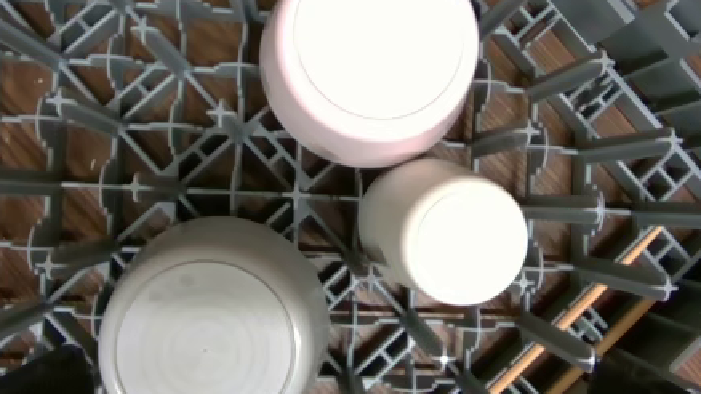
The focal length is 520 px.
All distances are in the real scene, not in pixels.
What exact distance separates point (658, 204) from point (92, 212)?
0.35 metres

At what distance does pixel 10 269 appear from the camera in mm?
314

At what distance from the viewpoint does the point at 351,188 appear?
321 millimetres

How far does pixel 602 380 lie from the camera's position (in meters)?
0.09

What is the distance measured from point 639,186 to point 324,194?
20.4 centimetres

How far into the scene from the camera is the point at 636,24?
0.30 metres

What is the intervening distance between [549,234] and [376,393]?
0.15 metres

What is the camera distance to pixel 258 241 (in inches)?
10.25

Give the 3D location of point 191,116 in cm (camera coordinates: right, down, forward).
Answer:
(-9.8, -5.0, 31.7)

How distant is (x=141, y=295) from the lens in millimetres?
233

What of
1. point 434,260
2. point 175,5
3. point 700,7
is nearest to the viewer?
point 434,260

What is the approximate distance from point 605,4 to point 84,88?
31.1 cm

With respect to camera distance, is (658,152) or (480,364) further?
(480,364)

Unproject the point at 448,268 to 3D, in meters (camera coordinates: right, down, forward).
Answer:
(0.042, 0.031, 0.226)

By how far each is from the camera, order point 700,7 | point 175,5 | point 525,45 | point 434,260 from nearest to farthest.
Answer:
point 434,260 → point 700,7 → point 175,5 → point 525,45

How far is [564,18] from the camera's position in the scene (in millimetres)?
333

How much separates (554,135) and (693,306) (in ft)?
0.43

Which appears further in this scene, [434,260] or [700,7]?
[700,7]

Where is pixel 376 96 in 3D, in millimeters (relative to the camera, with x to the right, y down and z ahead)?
(12, -47, 244)

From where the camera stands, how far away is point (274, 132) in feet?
1.03

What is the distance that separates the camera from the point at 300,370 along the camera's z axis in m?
0.24

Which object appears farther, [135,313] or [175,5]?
[175,5]

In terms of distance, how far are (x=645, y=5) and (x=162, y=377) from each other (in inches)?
12.43
